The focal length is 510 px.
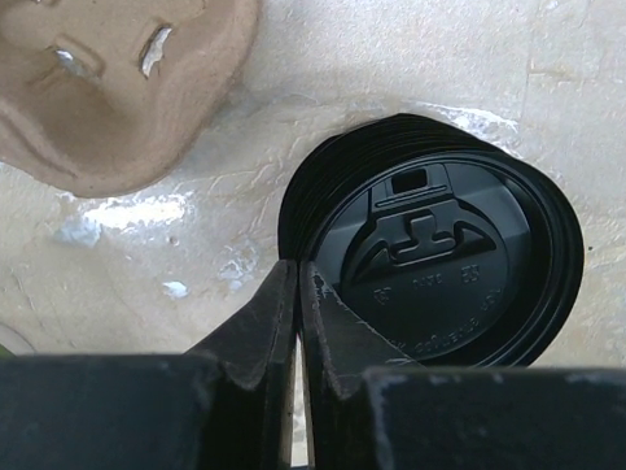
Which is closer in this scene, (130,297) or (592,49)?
(592,49)

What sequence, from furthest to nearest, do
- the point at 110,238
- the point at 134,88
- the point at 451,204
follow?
the point at 110,238
the point at 134,88
the point at 451,204

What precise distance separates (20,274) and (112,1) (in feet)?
0.400

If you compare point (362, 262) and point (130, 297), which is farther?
point (130, 297)

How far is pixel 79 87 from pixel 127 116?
0.020m

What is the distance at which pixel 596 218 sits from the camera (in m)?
0.226

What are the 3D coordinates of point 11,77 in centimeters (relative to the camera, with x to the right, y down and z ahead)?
(-10.1, -5.2, 16.4)

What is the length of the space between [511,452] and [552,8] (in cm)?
20.8

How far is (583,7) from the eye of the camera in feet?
0.637

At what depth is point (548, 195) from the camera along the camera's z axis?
157mm

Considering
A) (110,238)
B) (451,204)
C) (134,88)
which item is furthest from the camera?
(110,238)

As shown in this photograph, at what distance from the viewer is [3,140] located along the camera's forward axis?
0.156m

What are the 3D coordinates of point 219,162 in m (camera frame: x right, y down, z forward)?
(-0.038, -0.030, 0.207)

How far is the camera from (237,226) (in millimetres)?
217

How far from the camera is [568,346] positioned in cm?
24.8

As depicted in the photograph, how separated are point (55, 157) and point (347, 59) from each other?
112 mm

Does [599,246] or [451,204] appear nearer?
[451,204]

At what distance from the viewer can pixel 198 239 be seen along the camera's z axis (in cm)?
21.8

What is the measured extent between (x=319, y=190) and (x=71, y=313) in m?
0.136

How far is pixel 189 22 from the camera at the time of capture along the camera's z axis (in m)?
0.184

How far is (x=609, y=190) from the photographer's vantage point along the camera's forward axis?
22.1 centimetres

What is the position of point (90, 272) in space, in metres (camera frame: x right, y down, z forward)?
(-0.097, 0.016, 0.221)

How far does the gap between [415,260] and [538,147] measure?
90 millimetres
